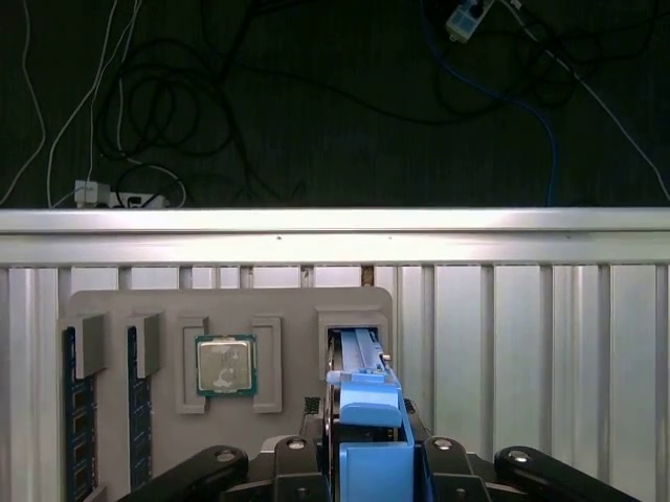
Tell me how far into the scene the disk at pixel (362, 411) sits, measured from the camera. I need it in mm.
121 mm
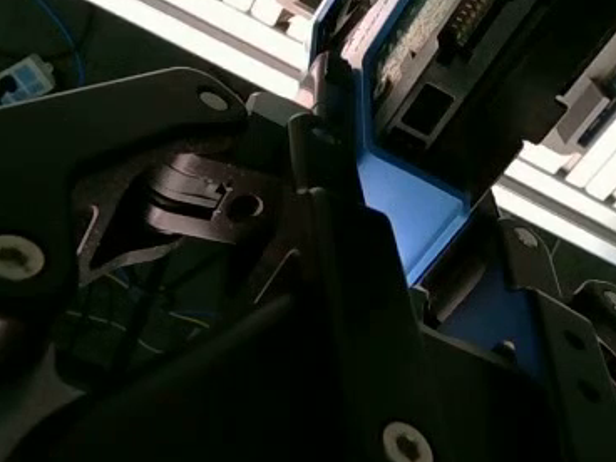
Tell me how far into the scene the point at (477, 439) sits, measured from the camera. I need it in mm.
81 mm
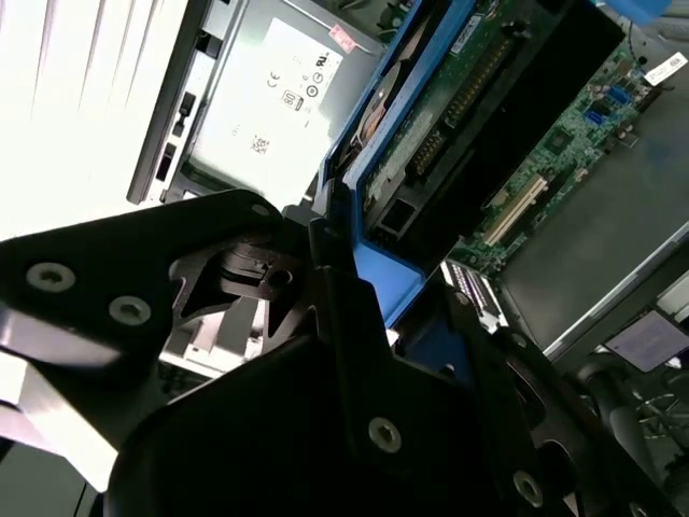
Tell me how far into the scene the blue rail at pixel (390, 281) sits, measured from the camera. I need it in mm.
130 mm
